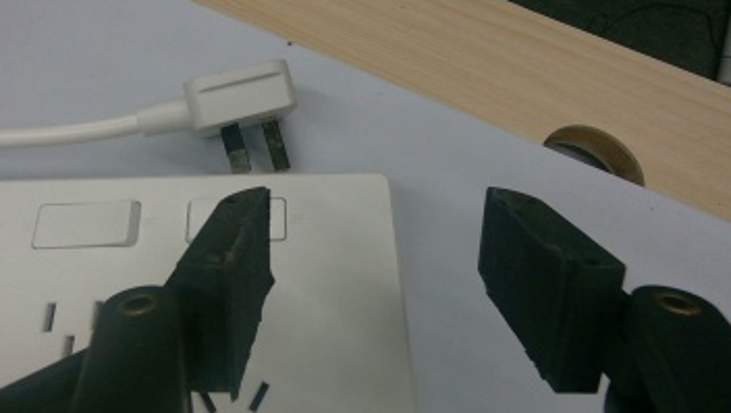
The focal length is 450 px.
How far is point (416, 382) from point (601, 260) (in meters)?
0.092

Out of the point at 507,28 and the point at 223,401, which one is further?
the point at 507,28

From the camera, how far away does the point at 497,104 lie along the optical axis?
22.2 cm

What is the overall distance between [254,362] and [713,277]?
16.7 centimetres

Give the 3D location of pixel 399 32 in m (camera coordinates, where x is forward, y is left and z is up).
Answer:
(0.231, -0.017, 0.090)

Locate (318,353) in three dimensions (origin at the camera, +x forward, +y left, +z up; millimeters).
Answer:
(124, 13, -40)

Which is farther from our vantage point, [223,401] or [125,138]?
[125,138]

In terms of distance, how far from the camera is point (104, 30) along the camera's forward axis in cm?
18.5

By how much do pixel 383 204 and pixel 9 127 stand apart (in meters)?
0.147

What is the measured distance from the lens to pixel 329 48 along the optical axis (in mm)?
221

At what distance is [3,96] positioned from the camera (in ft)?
0.551

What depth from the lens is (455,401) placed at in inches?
5.78

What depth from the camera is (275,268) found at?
0.131 metres

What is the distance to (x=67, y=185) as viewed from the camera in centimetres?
13.2

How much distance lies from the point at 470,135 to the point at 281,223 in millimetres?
91

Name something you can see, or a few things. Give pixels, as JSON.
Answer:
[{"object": "strip", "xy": [102, 289]}]

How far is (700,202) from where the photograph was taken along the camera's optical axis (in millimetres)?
214

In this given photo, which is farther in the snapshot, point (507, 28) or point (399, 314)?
point (507, 28)
